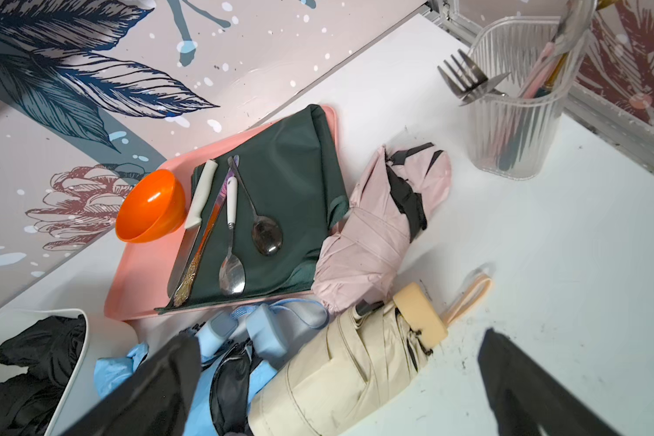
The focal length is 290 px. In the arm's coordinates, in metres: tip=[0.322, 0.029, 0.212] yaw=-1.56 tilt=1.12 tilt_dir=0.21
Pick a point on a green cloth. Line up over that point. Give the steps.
Green cloth: pixel (289, 167)
Where the gripper would land: (429, 383)
Gap right in the image: about -0.148 m
Gap up in the image: about 0.242 m
Image right, in the arm's axes = (cos(yaw), sin(yaw)) = (cos(-1.56), sin(-1.56)) = (0.011, -1.000)
Image up, in the arm's axes = (-sin(yaw), cos(yaw)) = (1.000, 0.011)
Move = gap right * image right + gap up * image up = -0.148 * (0.011, -1.000) + 0.242 * (1.000, 0.011) = (0.240, 0.151) m
Target = tip + move = (0.322, 0.029) + (0.240, 0.151) = (0.562, 0.180) m
Length of the move = sqrt(0.240^2 + 0.151^2) = 0.284 m
Lined up before the move (within 0.02 m)? 0.284 >= 0.02, so no
